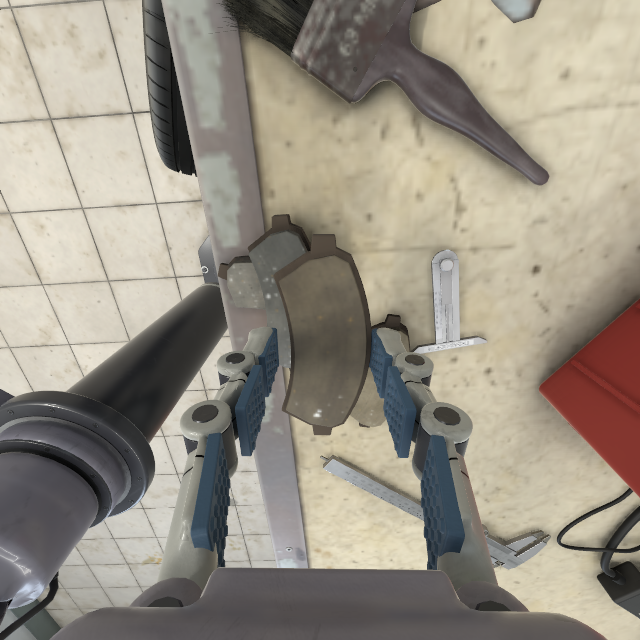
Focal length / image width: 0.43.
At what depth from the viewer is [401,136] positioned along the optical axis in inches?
7.42

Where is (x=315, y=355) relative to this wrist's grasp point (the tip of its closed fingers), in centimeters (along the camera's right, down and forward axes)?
(-0.4, -0.3, 1.2)

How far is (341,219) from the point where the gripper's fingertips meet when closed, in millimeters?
116

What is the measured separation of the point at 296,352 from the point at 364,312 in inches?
1.55

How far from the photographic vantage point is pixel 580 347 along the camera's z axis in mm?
248

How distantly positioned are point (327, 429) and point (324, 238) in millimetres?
108

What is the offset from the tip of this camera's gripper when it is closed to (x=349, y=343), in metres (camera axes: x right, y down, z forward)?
(0.013, -0.010, 0.009)

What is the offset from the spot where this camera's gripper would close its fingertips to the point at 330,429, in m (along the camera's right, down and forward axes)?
(0.004, 0.042, 0.034)

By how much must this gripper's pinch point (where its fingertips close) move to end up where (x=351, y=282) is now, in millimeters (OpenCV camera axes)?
(12, -38, -4)

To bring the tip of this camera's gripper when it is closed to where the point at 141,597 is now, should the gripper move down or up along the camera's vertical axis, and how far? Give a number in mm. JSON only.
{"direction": "down", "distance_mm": 26}

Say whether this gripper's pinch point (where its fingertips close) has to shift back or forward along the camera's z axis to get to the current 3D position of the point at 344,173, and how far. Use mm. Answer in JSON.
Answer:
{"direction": "forward", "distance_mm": 59}

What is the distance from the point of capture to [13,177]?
101.9cm

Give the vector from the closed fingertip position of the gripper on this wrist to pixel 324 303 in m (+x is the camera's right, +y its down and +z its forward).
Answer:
(0.000, -0.029, 0.000)

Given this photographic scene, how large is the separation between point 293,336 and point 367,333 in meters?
0.037

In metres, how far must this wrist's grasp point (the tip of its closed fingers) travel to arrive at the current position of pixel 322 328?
0.018

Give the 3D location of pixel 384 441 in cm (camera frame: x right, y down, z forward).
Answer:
(6.3, 11.9, 29.2)

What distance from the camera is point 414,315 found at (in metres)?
0.238

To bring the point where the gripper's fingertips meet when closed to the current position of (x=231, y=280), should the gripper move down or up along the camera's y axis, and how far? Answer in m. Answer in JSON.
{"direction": "up", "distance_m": 0.049}

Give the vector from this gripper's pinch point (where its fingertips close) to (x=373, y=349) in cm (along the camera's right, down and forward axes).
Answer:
(2.4, -0.7, 0.6)

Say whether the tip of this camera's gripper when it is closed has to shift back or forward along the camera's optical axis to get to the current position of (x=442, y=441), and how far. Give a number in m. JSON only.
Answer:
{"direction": "back", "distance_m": 0.055}
